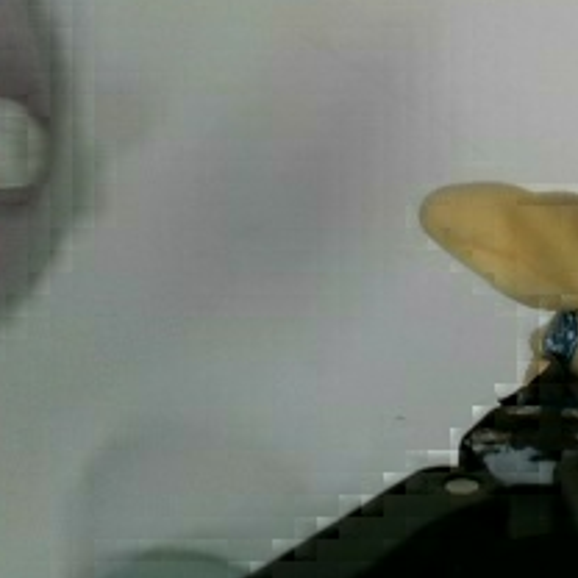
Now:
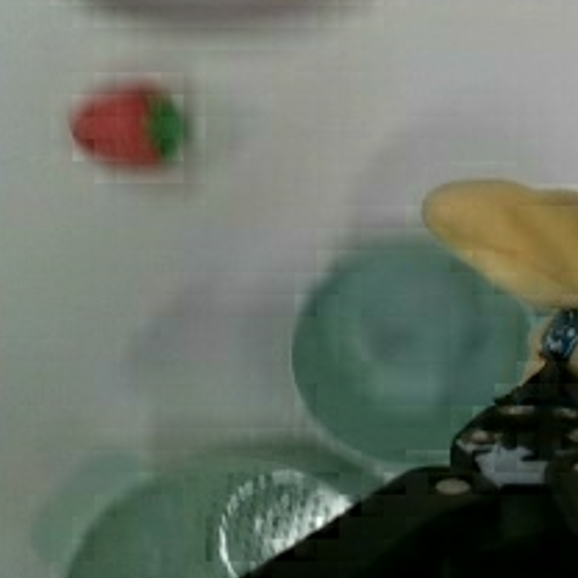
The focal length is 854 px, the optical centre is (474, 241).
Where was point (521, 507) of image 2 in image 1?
on the gripper
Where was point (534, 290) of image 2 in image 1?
moved
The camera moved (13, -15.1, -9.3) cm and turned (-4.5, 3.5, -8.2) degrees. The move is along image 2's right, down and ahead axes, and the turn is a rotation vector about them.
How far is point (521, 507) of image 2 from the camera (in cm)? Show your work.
In image 1: it moves with the camera, so can't triangulate
Depth by eye ≈ 11.0 cm
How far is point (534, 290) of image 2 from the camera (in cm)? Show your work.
In image 1: it moved, so can't triangulate
Depth by eye ≈ 18.0 cm
